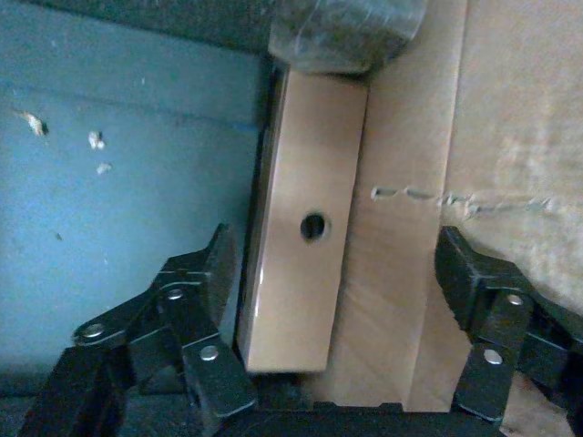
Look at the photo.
I want to know how far the box at pixel column 299, row 255 is from the point at column 422, row 162. -> 3.3 inches
the point at column 72, row 114 or the point at column 355, row 60 nearer to camera -> the point at column 355, row 60
Estimate, in the real 3D scene, the distance from the point at column 355, row 60 to the point at column 121, row 261. -> 7.0 inches
Please determine how far apart the point at column 160, row 322 and the point at column 72, row 114 are. -> 6.7 inches
Let me know the depth of the box at pixel column 299, row 255. -> 8.7 inches
